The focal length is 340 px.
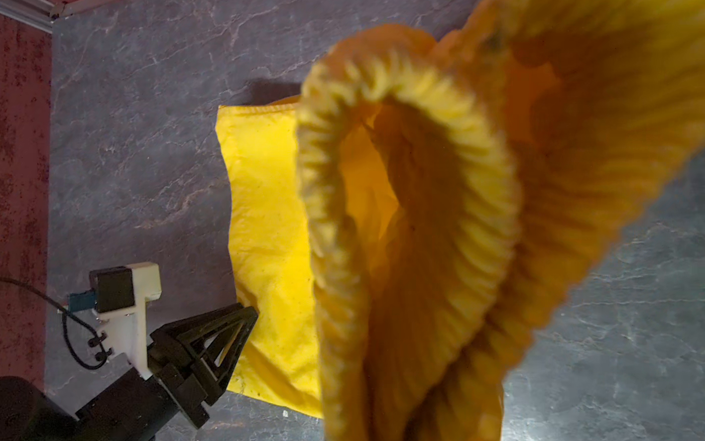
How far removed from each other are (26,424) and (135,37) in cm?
46.0

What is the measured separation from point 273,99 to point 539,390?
0.380 metres

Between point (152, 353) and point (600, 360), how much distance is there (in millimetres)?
378

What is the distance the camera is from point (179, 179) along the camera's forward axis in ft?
1.509

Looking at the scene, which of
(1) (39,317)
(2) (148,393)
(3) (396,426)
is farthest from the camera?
(1) (39,317)

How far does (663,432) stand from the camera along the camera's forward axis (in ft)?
0.787

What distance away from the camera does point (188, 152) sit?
17.81 inches

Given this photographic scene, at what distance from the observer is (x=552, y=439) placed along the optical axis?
273mm

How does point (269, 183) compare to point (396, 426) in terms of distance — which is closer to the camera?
point (396, 426)

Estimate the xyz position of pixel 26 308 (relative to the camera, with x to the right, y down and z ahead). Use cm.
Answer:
(-54.8, 13.9, 62.3)

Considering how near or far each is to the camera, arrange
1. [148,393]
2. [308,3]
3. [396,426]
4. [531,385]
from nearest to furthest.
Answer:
[396,426] < [531,385] < [148,393] < [308,3]

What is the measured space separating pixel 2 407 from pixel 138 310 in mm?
90

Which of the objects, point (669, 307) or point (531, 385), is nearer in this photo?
point (669, 307)

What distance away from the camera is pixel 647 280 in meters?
0.243

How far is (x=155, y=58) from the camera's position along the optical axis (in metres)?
0.481

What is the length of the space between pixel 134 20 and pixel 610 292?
2.124 feet

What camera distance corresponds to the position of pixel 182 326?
13.60 inches

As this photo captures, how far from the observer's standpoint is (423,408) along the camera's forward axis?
0.223 ft

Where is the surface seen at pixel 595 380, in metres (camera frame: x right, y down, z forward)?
(0.195, 0.120, 0.259)

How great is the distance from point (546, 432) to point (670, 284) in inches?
5.79

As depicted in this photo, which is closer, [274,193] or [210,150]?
[274,193]

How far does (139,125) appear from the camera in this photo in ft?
1.619

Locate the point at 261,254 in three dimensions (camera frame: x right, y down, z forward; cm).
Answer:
(-9.8, 3.4, 38.3)
